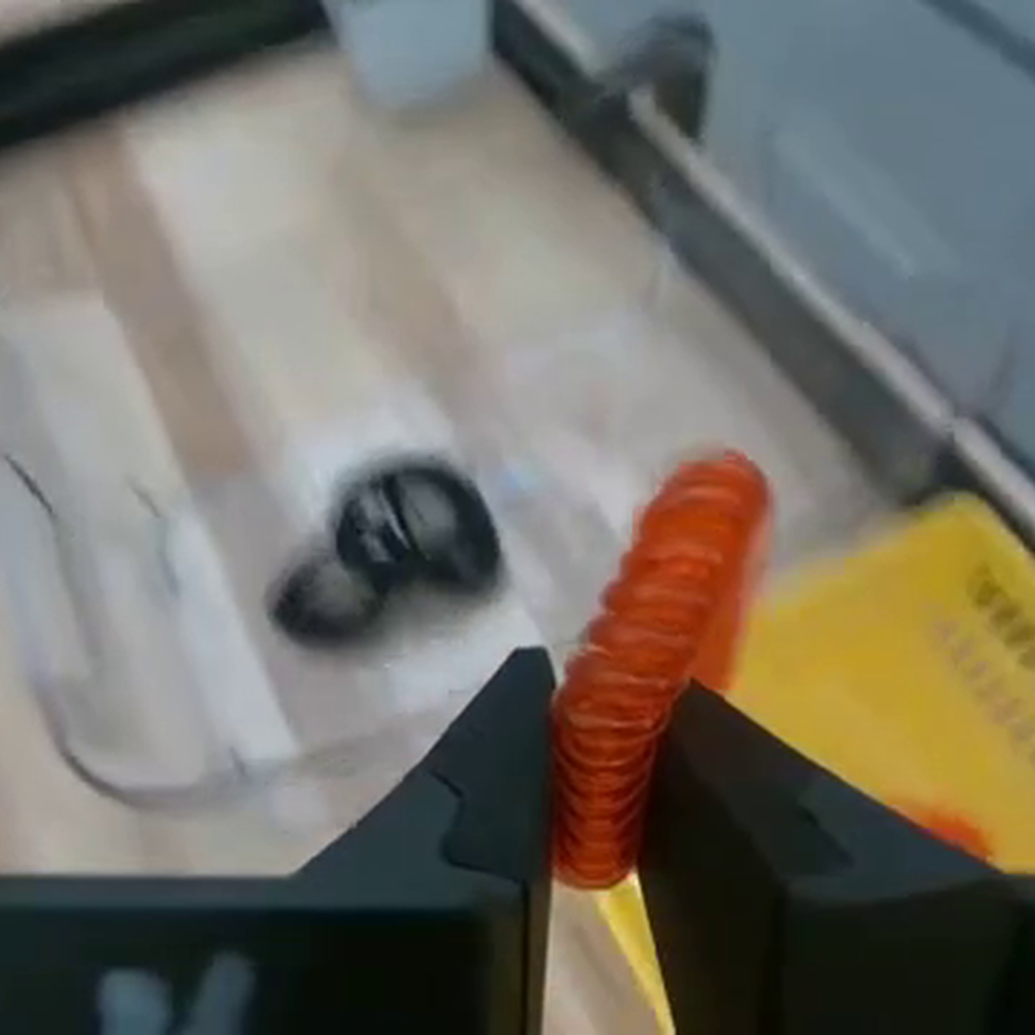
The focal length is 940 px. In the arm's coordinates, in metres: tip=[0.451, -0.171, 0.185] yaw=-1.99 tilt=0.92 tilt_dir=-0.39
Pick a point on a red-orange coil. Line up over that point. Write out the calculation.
Red-orange coil: at (602, 763)
Spot straight below the gripper: (562, 932)
Gap right in the picture ≈ 0.000 m
Gap up in the picture ≈ -0.017 m (measured in the arm's xy plane; from this camera angle, the point appears above the landing spot)
Picture right, in the arm's axes = (cos(yaw), sin(yaw)) = (cos(-1.99), sin(-1.99)) = (-0.407, -0.913)
Picture up, in the arm's axes = (-sin(yaw), cos(yaw)) = (0.913, -0.407)
Move = gap right × picture right + gap up × picture up = 0.000 × (-0.407, -0.913) + (-0.017) × (0.913, -0.407) = (-0.016, 0.007) m
Goal = tip + move = (0.451, -0.171) + (-0.016, 0.007) = (0.435, -0.164) m
Distance to move = √((-0.016)² + 0.007²) = 0.017 m
Lined up before the move (within 0.02 m)? 0.017 < 0.02, so yes
